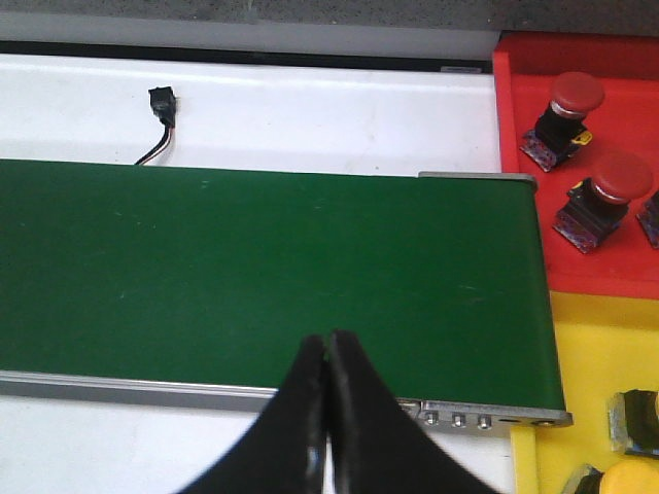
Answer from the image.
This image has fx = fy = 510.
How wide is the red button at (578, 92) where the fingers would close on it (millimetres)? 36 mm
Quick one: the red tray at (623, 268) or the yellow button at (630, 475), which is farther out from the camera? The red tray
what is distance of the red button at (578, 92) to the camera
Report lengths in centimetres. 36.2 cm
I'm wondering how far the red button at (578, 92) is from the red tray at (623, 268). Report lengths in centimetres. 13.2 cm
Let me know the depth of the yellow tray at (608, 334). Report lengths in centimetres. 35.2 cm
